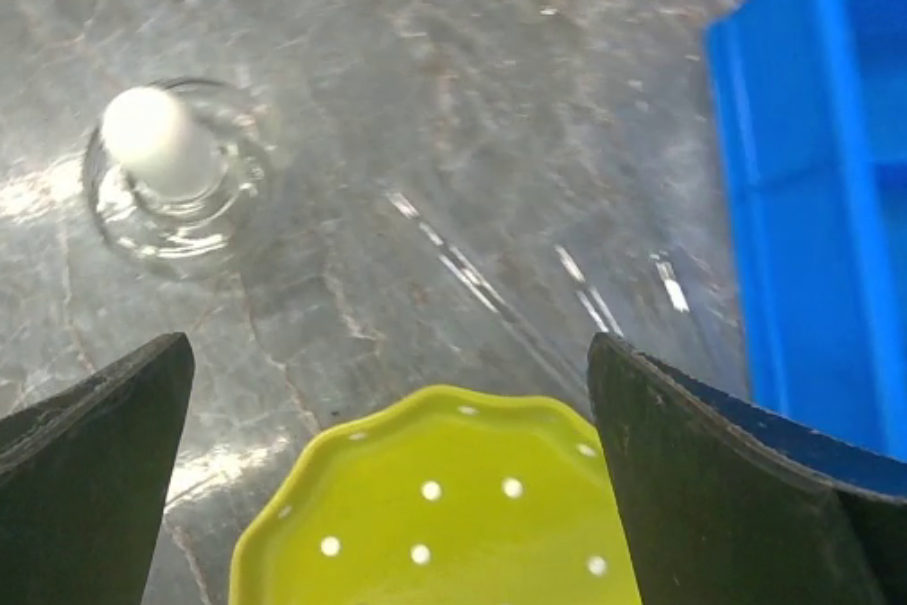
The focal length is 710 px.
### Which gripper side, right or left, should face away from the white stopper for a sideways push, as the camera sees it?
[A] right
[B] left
A

### If only the right half of the picture were blacked out, would the white stopper be mostly blacked out too?
[A] yes
[B] no
B

